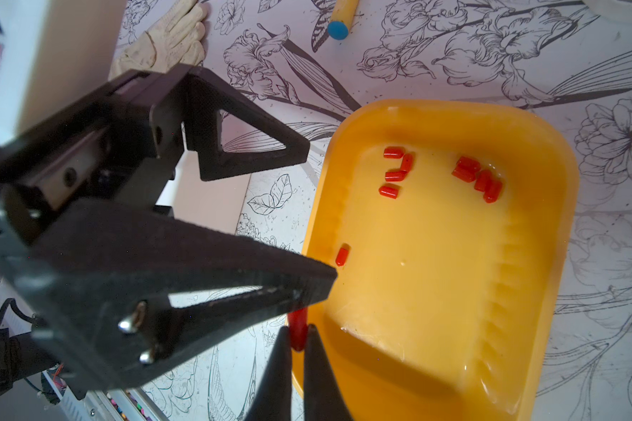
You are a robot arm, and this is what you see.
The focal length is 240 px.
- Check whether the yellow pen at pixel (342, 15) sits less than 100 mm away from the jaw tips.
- No
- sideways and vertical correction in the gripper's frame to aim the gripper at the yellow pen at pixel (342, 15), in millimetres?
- You'd move 50 mm to the right and 143 mm up.
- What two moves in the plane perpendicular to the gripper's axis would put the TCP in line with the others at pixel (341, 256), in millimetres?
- To center the others at pixel (341, 256) on the tool axis, the gripper moves 46 mm to the right and 73 mm down.
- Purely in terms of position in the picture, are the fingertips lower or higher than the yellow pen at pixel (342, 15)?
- In the picture, the fingertips appear lower than the yellow pen at pixel (342, 15).
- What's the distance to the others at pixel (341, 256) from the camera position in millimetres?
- Looks like 255 mm.
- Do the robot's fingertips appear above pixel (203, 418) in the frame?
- Yes.
